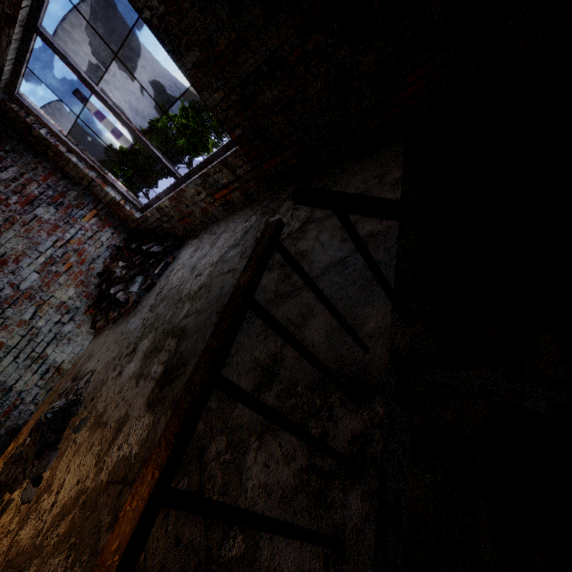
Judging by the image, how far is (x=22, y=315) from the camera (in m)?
3.89

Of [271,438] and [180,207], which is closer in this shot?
[271,438]

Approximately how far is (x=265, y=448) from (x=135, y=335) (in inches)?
105

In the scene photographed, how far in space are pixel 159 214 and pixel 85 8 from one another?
11864 cm

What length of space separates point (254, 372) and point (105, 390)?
82.6 inches

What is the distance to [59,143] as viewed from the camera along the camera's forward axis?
4.25m

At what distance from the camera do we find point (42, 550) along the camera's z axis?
6.24ft

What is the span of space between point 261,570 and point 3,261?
483 cm

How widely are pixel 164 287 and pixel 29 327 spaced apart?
190cm

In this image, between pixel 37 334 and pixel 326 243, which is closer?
pixel 326 243

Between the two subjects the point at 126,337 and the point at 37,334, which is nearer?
the point at 126,337

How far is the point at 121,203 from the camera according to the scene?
4.81 metres

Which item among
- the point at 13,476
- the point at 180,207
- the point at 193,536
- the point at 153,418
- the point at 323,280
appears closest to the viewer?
the point at 193,536

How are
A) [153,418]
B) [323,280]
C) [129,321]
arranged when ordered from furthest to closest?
[129,321]
[153,418]
[323,280]

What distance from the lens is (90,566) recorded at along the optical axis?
1.57 metres

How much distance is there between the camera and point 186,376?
7.27 ft

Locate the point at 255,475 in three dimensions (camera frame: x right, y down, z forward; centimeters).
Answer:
(-14, 89, 134)

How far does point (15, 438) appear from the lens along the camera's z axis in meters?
3.61

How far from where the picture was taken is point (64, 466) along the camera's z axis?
8.00 feet

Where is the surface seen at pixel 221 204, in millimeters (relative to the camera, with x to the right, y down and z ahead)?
(-948, -1196, 4184)

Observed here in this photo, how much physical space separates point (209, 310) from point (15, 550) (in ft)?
7.18

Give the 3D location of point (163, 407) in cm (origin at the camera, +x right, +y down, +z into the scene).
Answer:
(-92, 90, 214)

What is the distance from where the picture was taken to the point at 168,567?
1.30 m
